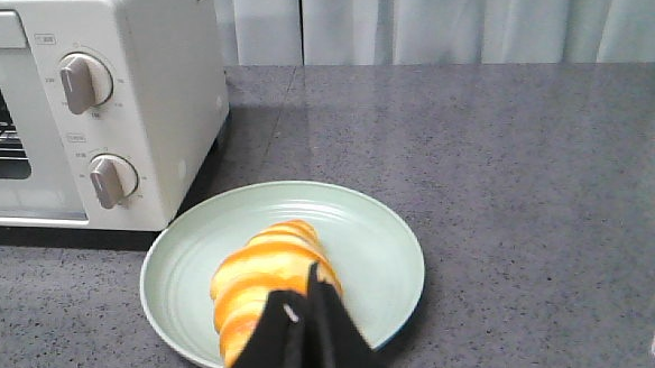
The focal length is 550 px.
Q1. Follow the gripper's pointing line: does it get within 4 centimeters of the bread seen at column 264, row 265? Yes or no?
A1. no

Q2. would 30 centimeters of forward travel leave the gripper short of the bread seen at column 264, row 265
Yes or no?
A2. no

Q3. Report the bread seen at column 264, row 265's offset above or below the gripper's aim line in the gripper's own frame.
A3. 9.3 centimeters down

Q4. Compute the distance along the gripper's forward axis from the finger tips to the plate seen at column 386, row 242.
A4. 27.6 centimeters

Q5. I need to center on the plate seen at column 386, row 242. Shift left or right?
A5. right

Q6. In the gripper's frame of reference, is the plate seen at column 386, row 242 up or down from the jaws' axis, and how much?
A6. 12.0 centimeters down

